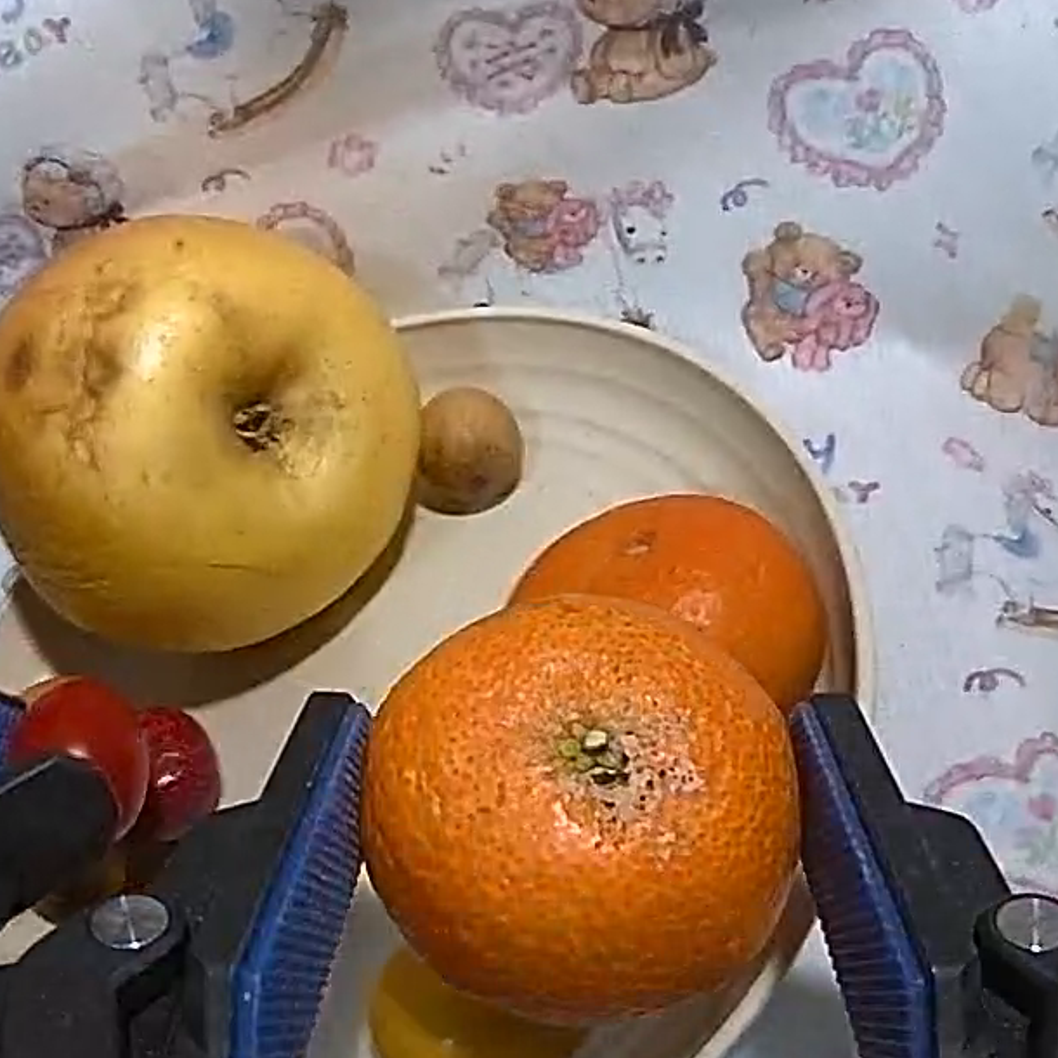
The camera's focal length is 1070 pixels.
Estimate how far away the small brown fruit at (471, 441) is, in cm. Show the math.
True size ~ 2.6 cm
Edges: (466, 515), (476, 389)
Size in the image = sqrt((476 - 466)**2 + (515 - 389)**2) = 126 px
Depth = focal length * true size / size in the image = 1070 * 2.6 / 126 = 22.1 cm
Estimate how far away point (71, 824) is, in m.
0.13
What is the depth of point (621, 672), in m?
0.11
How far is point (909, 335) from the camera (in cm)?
22.4
